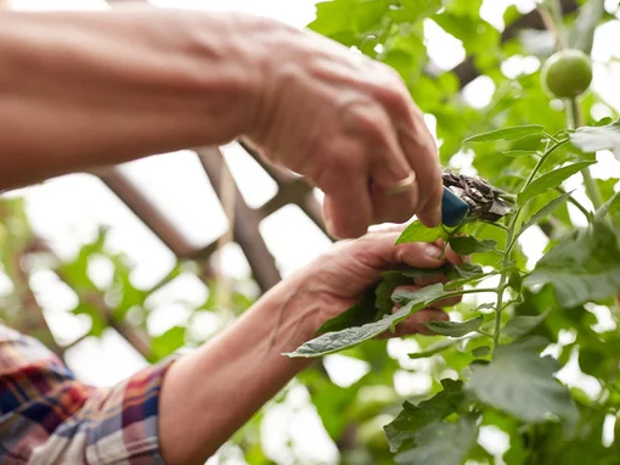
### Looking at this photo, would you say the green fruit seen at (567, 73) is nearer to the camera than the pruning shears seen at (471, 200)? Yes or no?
no

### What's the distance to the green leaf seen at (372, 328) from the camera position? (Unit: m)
roughly 0.811 m

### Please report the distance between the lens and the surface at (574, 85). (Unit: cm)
roughly 105.3 cm

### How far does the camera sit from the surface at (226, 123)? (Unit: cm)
roughly 75.3 cm

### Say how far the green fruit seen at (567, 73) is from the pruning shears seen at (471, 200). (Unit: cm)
roughly 22.7 cm

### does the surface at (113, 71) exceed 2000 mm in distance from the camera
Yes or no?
no

